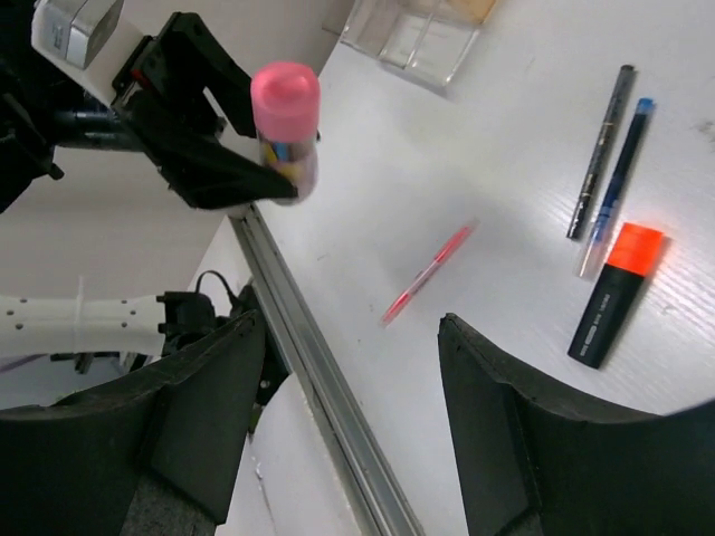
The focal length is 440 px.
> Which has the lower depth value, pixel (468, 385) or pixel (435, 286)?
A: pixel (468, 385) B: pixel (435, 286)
A: pixel (468, 385)
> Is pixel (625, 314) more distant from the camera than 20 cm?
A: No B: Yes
B: Yes
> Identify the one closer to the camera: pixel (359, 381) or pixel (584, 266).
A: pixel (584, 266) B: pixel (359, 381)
A: pixel (584, 266)
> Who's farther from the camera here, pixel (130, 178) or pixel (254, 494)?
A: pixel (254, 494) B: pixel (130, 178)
B: pixel (130, 178)
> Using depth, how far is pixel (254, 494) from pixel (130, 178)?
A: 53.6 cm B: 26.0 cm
A: 53.6 cm
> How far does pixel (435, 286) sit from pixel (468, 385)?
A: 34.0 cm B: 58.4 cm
A: 34.0 cm
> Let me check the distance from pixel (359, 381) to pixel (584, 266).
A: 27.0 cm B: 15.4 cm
A: 27.0 cm
